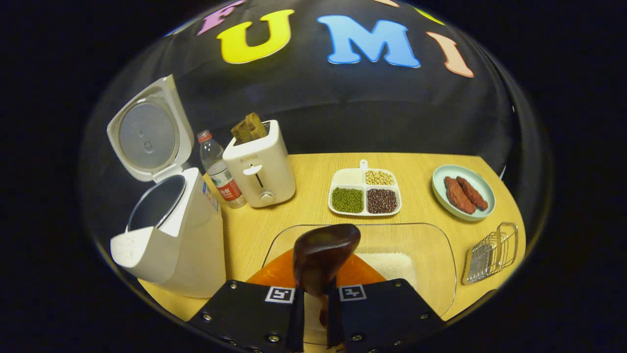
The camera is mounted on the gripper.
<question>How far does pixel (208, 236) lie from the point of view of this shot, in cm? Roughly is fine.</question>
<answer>approx. 23 centimetres</answer>
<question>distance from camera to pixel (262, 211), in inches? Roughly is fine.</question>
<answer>approx. 14 inches</answer>
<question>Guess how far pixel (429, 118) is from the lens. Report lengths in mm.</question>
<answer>approx. 426 millimetres</answer>
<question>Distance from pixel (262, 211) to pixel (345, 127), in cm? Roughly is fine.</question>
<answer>approx. 41 centimetres</answer>
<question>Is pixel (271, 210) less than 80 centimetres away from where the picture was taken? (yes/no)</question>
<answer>yes</answer>
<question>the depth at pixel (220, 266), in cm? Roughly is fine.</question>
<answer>approx. 21 centimetres</answer>
